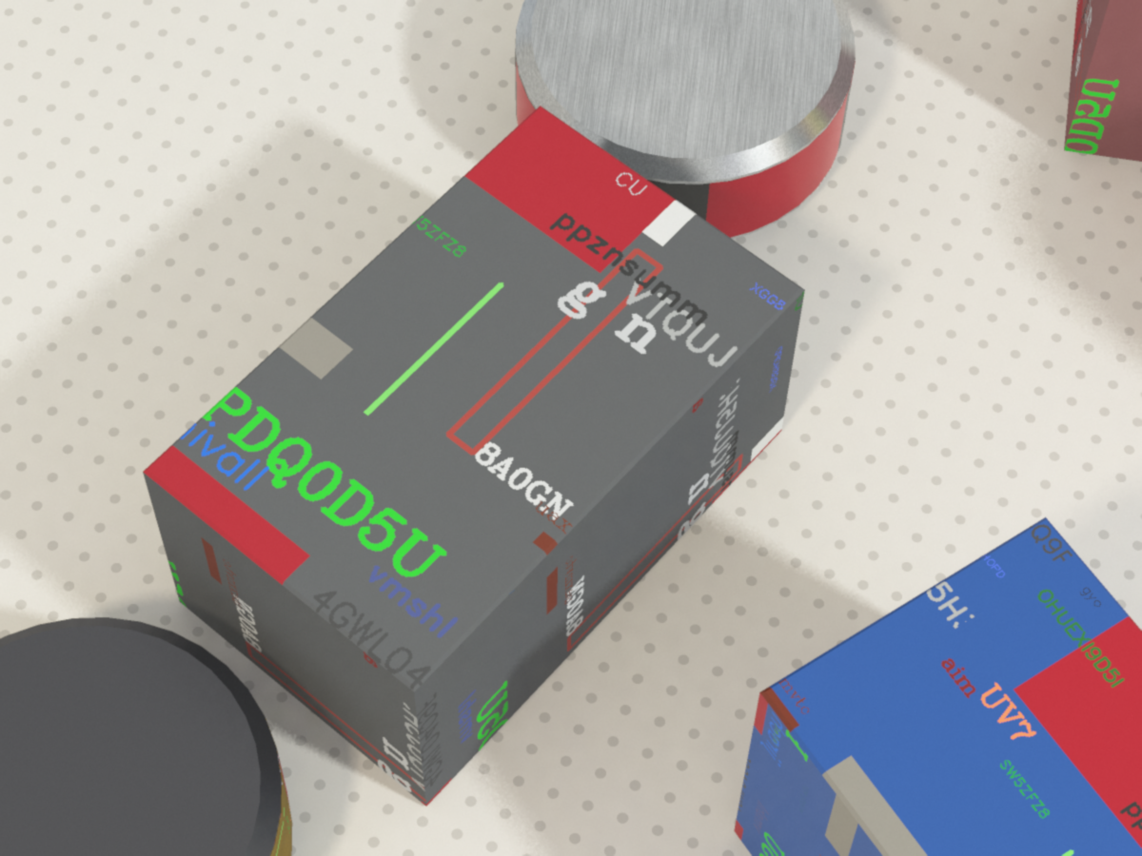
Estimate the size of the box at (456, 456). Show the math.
True size ~ 14.1 cm
Endpoints: (258, 667), (689, 210)
Size in the image = sqrt((689 - 258)**2 + (667 - 210)**2) = 628 px
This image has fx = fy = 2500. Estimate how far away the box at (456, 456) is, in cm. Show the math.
Depth = focal length * true size / size in the image = 2500 * 14.1 / 628 = 56.1 cm
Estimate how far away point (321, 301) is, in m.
0.62
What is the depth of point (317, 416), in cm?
53.1
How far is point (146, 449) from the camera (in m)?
0.60
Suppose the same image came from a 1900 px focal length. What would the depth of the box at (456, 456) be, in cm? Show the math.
Depth = focal length * true size / size in the image = 1900 * 14.1 / 628 = 42.7 cm
